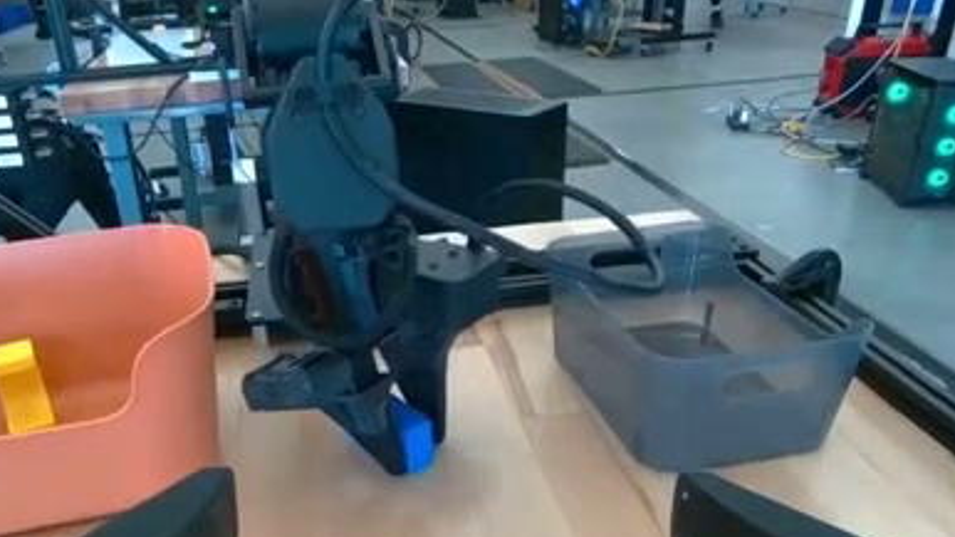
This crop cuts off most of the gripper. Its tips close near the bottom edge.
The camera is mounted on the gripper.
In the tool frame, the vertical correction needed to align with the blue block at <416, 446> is 15 cm down.
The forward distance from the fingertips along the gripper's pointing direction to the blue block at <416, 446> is 34 cm.
